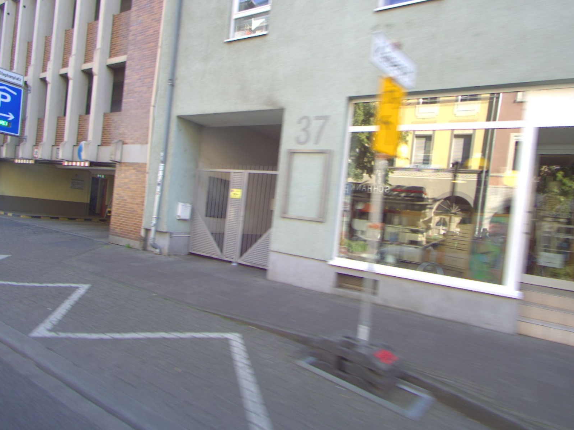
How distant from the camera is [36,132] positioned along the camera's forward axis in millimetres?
12384

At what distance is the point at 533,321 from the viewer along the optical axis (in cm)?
487

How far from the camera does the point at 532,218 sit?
5995 millimetres

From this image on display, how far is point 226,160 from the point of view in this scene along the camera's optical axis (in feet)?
32.9

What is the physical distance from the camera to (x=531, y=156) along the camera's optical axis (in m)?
4.87

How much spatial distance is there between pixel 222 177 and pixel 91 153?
12.7 feet

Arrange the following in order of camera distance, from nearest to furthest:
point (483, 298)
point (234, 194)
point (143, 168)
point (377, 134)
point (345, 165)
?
1. point (377, 134)
2. point (483, 298)
3. point (345, 165)
4. point (234, 194)
5. point (143, 168)

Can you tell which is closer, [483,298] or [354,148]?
[483,298]

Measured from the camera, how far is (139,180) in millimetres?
9121

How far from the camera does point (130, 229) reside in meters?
9.19

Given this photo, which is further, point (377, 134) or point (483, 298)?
point (483, 298)

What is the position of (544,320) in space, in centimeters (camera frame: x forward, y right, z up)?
(487, 356, -141)

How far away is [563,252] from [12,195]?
19.5 metres

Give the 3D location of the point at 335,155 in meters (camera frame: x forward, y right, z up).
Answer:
(6.14, 0.83, 0.98)

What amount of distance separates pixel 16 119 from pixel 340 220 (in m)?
11.9

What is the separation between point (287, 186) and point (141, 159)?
4.54 meters

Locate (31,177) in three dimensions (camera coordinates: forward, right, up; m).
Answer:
(16.03, -11.56, 1.64)

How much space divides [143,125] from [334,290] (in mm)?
6459

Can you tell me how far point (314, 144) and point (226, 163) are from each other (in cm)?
426

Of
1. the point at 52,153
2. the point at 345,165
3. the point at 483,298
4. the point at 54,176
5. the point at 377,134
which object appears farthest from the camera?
the point at 54,176

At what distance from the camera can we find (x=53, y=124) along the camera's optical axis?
11.6 meters

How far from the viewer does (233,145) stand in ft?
33.4

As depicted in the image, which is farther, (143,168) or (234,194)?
(143,168)
